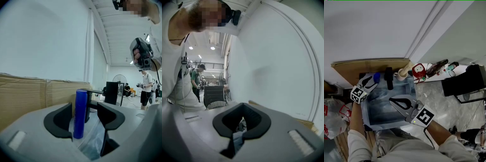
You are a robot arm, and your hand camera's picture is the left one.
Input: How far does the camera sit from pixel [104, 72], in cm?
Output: About 259.0 centimeters.
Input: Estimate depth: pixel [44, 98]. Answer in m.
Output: 0.128 meters or so.
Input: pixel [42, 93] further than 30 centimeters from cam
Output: No
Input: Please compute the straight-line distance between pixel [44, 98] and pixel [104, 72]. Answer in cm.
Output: I'd say 292.8 centimeters.
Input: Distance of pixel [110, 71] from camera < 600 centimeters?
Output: Yes
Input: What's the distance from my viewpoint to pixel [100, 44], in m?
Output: Somewhere near 1.618 meters.
